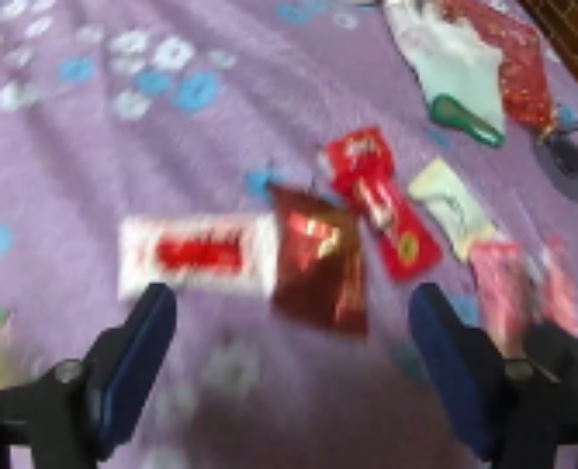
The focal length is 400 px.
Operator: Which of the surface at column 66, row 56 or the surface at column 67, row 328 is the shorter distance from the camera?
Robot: That's the surface at column 67, row 328.
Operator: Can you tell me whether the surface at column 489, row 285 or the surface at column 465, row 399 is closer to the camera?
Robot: the surface at column 465, row 399
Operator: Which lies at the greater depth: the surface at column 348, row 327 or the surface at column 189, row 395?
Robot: The surface at column 348, row 327 is deeper.
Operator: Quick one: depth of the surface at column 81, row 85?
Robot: Around 20.1 cm.
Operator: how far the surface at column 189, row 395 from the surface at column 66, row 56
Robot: Around 21.0 cm.
